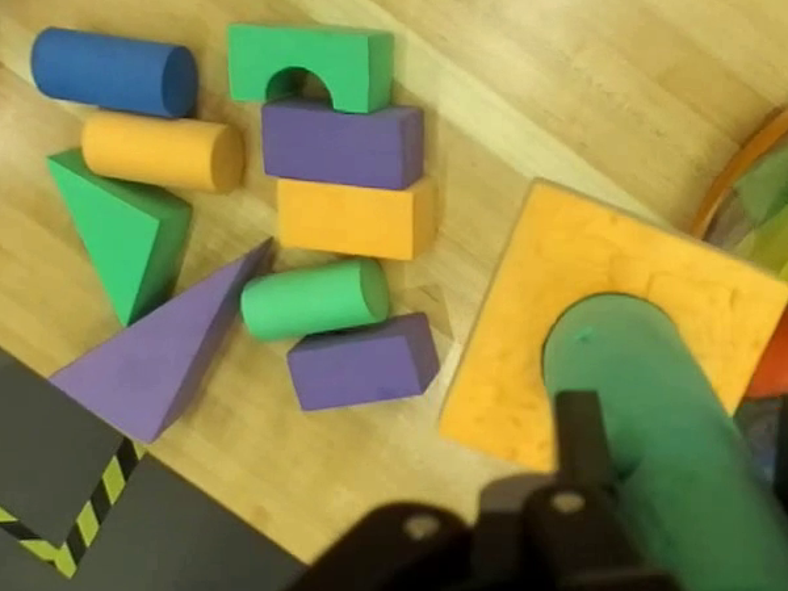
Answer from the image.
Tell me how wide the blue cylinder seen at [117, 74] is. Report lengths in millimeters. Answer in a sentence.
The breadth of the blue cylinder seen at [117, 74] is about 38 millimetres.

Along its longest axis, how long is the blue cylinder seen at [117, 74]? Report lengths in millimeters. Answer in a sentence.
End to end, the blue cylinder seen at [117, 74] spans about 84 millimetres.

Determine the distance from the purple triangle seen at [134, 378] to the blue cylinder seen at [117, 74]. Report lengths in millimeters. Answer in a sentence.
The vector from the purple triangle seen at [134, 378] to the blue cylinder seen at [117, 74] has a length of 173 millimetres.

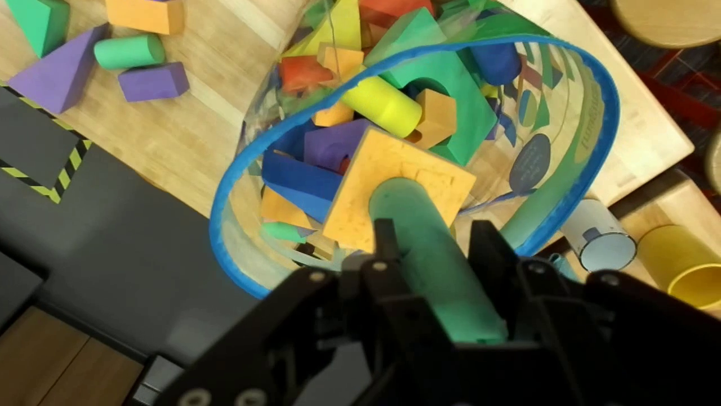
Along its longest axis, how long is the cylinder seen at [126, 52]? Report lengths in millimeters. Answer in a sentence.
End to end, the cylinder seen at [126, 52] spans about 82 millimetres.

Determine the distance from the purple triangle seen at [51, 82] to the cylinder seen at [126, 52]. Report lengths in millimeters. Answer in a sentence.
The vector from the purple triangle seen at [51, 82] to the cylinder seen at [126, 52] has a length of 122 millimetres.

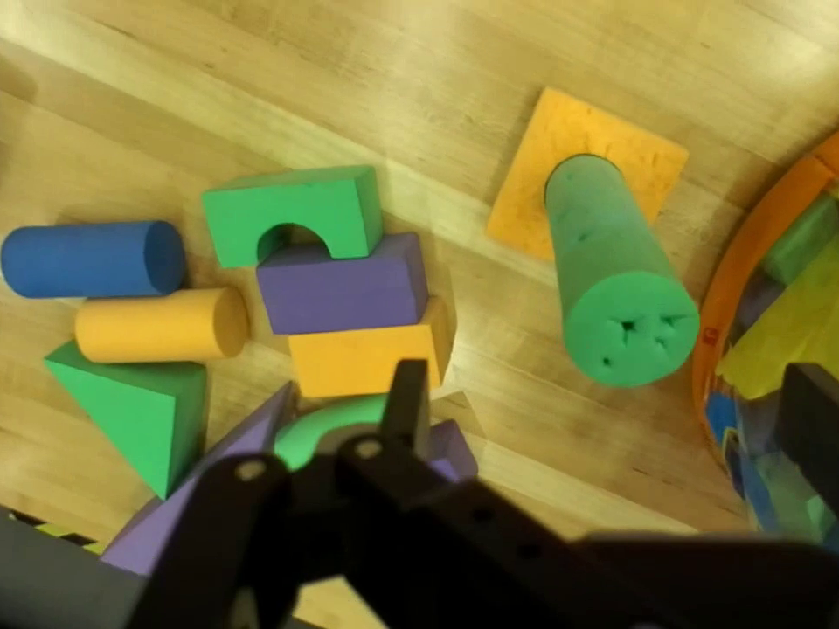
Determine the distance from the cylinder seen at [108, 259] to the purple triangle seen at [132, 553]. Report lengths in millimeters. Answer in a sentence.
The vector from the cylinder seen at [108, 259] to the purple triangle seen at [132, 553] has a length of 189 millimetres.

